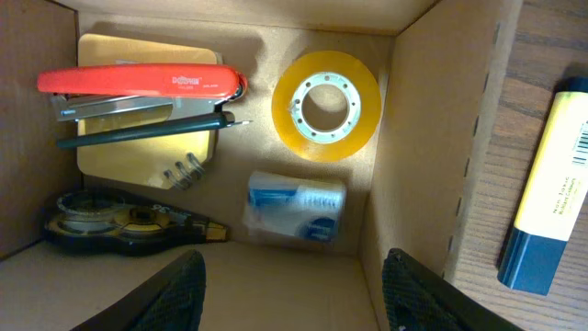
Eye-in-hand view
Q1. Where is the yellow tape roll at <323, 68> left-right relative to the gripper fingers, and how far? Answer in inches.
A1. 0.6 to the right

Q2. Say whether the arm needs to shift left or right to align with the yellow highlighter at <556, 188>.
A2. right

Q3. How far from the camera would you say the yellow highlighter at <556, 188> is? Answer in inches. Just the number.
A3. 6.0

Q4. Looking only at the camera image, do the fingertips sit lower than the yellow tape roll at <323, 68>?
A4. yes

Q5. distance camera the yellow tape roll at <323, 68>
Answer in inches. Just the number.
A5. 5.9

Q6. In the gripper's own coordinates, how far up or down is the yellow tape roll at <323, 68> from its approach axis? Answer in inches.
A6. 2.1 up

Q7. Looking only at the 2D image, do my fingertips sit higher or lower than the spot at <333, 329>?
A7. higher

